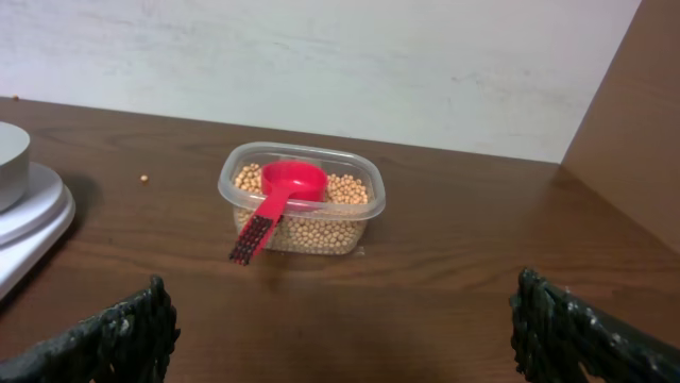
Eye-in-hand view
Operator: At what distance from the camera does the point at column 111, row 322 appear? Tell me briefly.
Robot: Measured from the camera, the point at column 111, row 322 is 74 millimeters away.
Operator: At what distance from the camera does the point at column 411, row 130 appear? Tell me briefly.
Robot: Measured from the camera, the point at column 411, row 130 is 644 millimeters away.
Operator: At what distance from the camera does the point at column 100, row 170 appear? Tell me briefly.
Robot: Measured from the camera, the point at column 100, row 170 is 417 millimeters away.
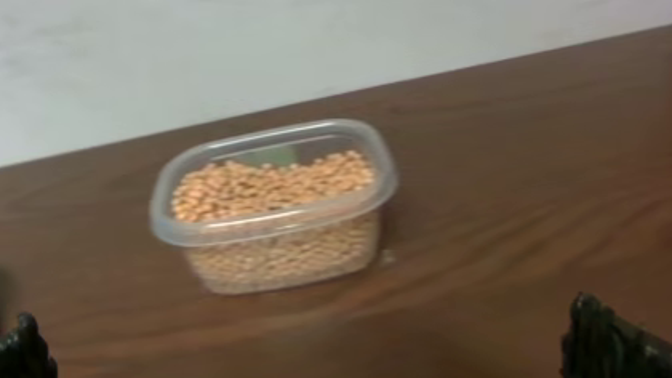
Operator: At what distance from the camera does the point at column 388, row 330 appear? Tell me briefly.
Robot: Measured from the camera, the point at column 388, row 330 is 313 millimeters away.
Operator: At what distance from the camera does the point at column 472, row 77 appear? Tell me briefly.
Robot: Measured from the camera, the point at column 472, row 77 is 615 millimeters away.
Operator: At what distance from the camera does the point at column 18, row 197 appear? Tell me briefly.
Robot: Measured from the camera, the point at column 18, row 197 is 520 millimeters away.
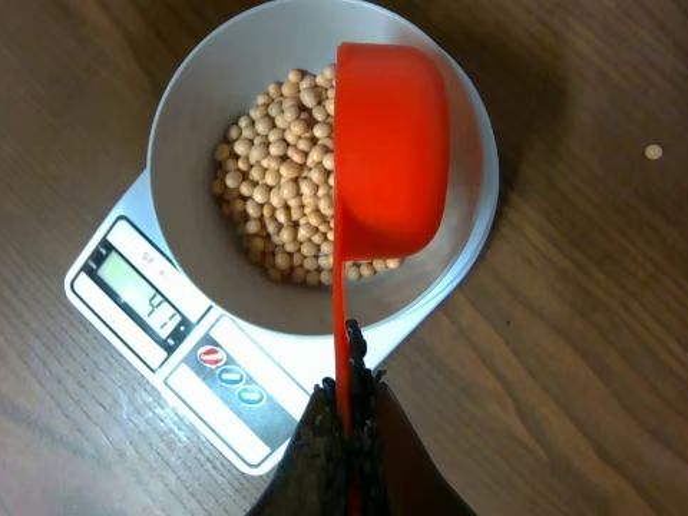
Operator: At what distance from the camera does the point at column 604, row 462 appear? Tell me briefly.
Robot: Measured from the camera, the point at column 604, row 462 is 240 millimeters away.
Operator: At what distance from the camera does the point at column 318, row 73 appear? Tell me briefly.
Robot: Measured from the camera, the point at column 318, row 73 is 198 millimeters away.
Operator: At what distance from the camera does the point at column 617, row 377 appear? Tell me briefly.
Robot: Measured from the camera, the point at column 617, row 377 is 236 millimeters away.
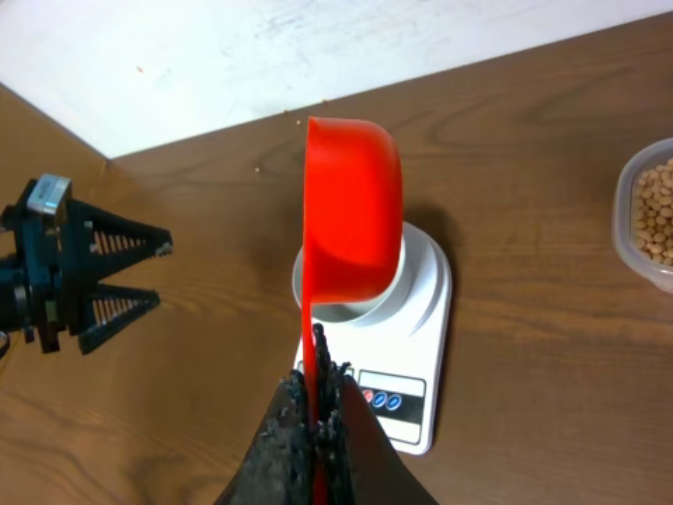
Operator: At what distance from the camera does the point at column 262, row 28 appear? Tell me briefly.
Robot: Measured from the camera, the point at column 262, row 28 is 602 millimeters away.
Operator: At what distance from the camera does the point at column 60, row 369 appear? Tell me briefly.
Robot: Measured from the camera, the point at column 60, row 369 is 744 millimeters away.
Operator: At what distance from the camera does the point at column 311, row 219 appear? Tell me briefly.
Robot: Measured from the camera, the point at column 311, row 219 is 100 millimeters away.
